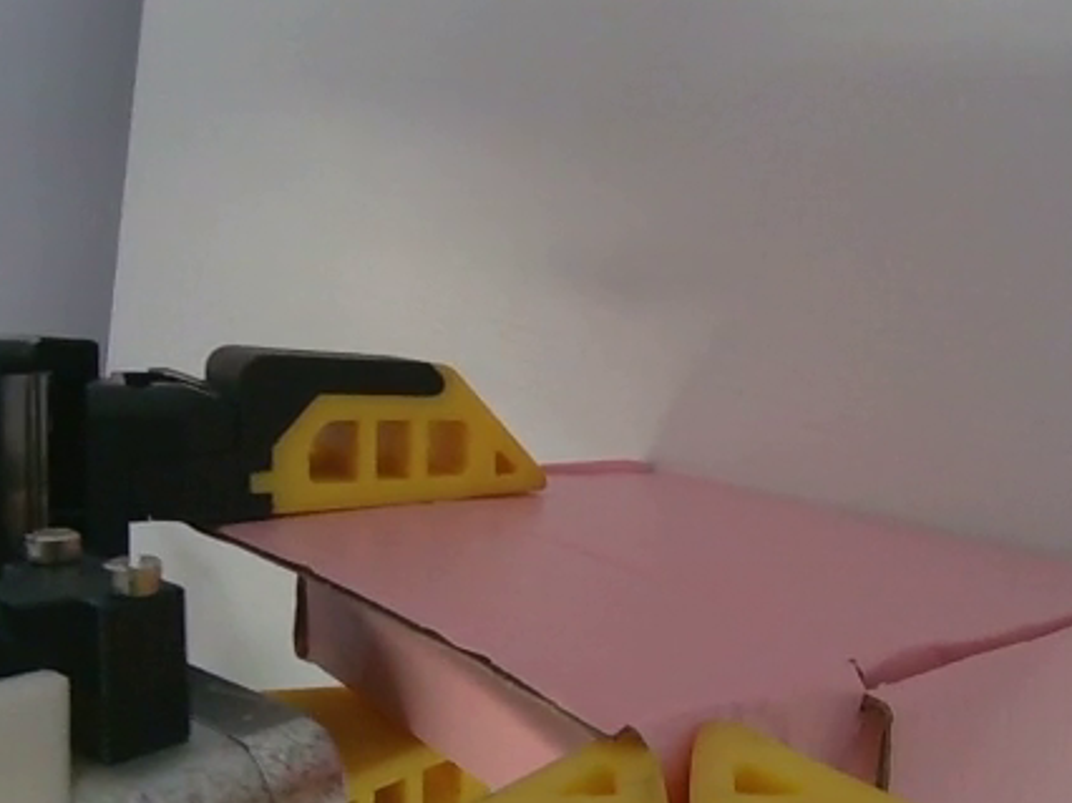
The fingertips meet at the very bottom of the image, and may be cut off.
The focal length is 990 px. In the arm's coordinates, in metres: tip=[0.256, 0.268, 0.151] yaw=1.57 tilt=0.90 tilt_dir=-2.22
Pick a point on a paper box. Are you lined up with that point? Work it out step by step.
Paper box: at (1010, 688)
Spot straight below the gripper: (816, 723)
Gap right in the picture: about 0.008 m
Gap up in the picture: about 0.000 m
Picture right, in the arm's axes = (cos(yaw), sin(yaw)) = (cos(1.57), sin(1.57)) = (0.001, 1.000)
Picture up, in the arm's axes = (-sin(yaw), cos(yaw)) = (-1.000, 0.001)
Move = gap right * picture right + gap up * picture up = 0.008 * (0.001, 1.000) + 0.000 * (-1.000, 0.001) = (0.000, 0.008) m
Target = tip + move = (0.256, 0.268) + (0.000, 0.008) = (0.256, 0.276) m
Distance to move = sqrt(0.000^2 + 0.008^2) = 0.008 m
Lined up (within 0.02 m)? 0.008 < 0.02, so yes
